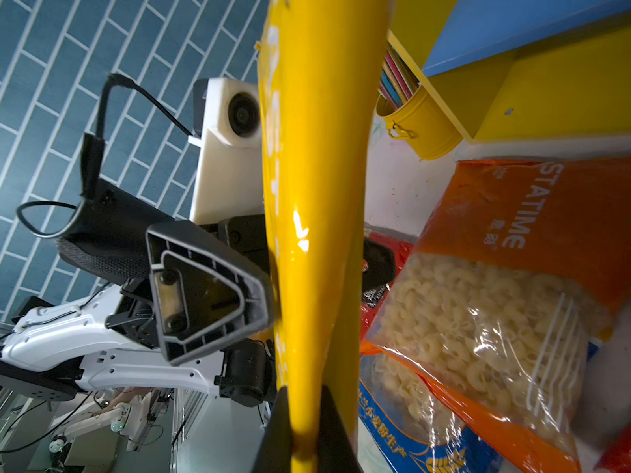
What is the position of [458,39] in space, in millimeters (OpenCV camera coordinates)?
(155, -201, 310)

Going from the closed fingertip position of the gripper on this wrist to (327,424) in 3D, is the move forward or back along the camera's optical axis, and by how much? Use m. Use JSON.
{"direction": "back", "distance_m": 0.021}

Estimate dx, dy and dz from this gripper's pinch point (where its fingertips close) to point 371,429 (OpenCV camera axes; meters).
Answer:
(0.066, 0.141, 0.193)

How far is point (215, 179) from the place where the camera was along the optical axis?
14.7cm

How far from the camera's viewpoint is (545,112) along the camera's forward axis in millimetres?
343

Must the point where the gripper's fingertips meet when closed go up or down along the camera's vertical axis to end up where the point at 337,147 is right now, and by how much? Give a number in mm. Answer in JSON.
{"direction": "up", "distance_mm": 72}

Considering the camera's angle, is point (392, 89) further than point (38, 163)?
No

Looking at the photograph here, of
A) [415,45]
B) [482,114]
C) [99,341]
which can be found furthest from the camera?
[482,114]

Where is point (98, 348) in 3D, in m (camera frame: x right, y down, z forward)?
(-0.228, 0.110, 0.264)

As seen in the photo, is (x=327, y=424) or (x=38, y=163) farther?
(x=38, y=163)

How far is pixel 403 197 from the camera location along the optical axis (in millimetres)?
480

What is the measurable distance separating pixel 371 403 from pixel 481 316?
0.498ft

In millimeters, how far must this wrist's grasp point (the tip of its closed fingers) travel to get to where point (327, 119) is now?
85

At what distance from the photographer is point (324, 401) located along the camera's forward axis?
3.15 inches

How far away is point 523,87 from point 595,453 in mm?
383

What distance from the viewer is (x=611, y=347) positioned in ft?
0.75

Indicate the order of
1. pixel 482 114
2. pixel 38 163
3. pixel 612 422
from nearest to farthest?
1. pixel 612 422
2. pixel 482 114
3. pixel 38 163

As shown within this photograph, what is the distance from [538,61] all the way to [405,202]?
9.12 inches

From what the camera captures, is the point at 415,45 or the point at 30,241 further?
the point at 30,241

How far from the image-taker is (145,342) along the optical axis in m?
0.24

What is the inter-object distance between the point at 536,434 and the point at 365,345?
5.94 inches

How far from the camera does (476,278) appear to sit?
0.25 metres

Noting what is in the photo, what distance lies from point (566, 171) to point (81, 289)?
2.724 ft

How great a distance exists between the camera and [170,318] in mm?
104

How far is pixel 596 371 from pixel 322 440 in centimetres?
28.3

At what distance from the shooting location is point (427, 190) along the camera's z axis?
44.4cm

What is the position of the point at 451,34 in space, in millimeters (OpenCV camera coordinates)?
(153, -215, 323)
